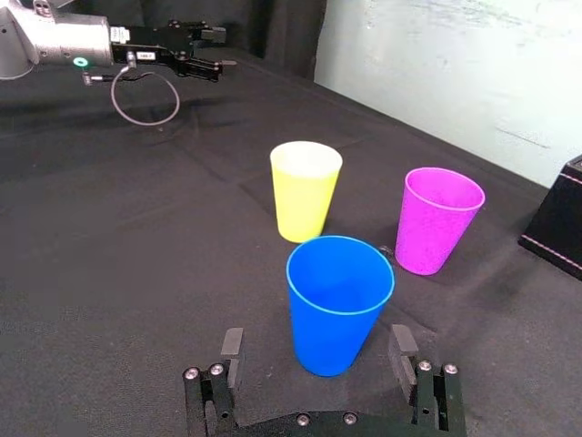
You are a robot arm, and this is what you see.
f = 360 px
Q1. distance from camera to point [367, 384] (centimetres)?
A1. In camera coordinates, point [367, 384] has a depth of 24.3 cm.

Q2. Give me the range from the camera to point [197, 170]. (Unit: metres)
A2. Along the camera's viewing axis, point [197, 170] is 0.445 m out.

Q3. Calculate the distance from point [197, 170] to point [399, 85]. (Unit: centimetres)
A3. Straight-line distance, point [197, 170] to point [399, 85]: 65.5 cm.

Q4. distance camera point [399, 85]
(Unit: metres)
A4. Point [399, 85] appears at a camera distance of 0.895 m.

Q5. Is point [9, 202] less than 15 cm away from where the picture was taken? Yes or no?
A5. no

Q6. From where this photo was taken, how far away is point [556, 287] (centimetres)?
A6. Point [556, 287] sits 32.6 cm from the camera.

